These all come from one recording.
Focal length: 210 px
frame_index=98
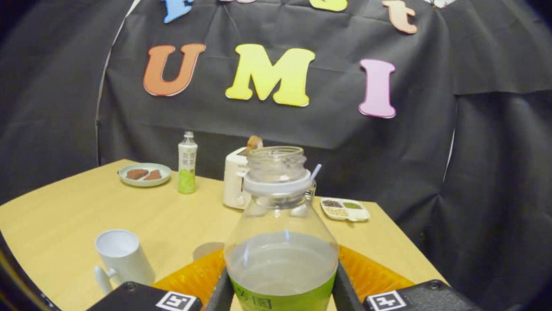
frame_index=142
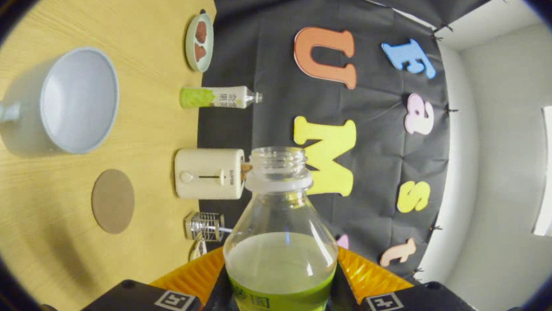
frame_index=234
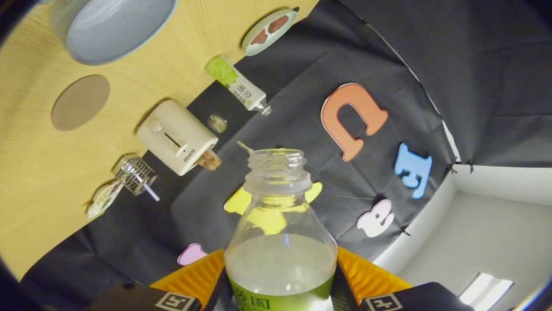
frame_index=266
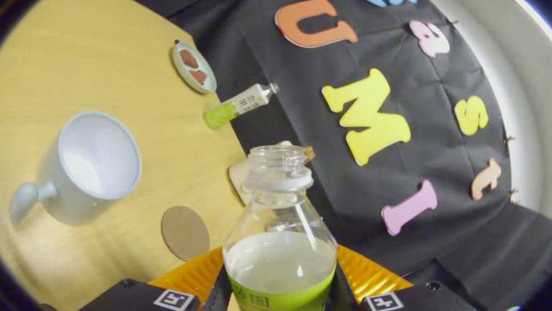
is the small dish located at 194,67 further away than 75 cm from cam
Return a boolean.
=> False
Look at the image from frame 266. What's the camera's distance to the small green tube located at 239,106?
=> 50.6 cm
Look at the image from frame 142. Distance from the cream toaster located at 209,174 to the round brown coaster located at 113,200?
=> 24.1 cm
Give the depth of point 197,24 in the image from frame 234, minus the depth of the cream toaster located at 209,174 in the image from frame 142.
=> -16.7 cm
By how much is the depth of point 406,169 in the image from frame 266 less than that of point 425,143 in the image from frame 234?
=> 20.1 cm
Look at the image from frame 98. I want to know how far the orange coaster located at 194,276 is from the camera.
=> 9.1 cm
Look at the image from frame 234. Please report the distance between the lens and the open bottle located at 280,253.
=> 9.4 cm
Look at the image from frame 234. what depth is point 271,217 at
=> 10.3 cm
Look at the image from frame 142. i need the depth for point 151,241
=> 38.4 cm
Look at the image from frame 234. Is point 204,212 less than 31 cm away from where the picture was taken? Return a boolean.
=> False
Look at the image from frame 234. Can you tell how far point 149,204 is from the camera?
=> 68.8 cm
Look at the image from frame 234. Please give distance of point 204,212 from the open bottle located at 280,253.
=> 73.8 cm
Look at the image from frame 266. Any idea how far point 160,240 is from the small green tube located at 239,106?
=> 39.0 cm
